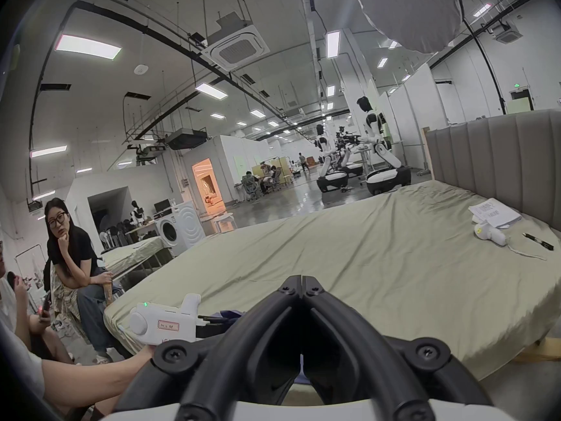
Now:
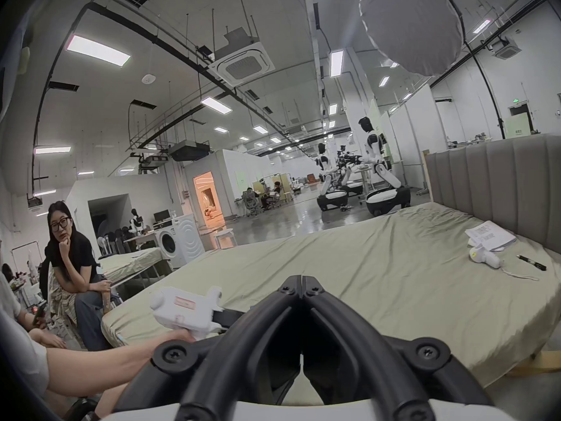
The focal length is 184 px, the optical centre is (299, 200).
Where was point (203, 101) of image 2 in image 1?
[198, 88]
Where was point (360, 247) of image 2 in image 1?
[360, 225]
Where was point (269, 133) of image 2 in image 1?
[266, 117]
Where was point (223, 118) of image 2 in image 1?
[219, 104]
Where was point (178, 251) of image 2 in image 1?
[179, 238]
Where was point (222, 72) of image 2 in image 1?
[216, 57]
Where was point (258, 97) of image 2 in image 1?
[254, 81]
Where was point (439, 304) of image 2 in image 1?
[444, 281]
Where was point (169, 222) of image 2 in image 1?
[169, 210]
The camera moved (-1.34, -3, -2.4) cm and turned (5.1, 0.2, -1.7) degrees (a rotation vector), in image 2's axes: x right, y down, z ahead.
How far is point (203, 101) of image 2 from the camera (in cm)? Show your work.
Match in image 1: (198, 88)
Lens distortion: too large to triangulate
Depth by eye ~ 381.5 cm
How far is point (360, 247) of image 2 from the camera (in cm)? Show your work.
Match in image 1: (360, 225)
Lens distortion: small
Corrected for the turn = (360, 225) rotated by (-5.1, -0.2, 1.7) degrees = (359, 244)
Disparity in y = 244 - 247 = -3 px, too small to triangulate
Depth by eye ~ 84.0 cm
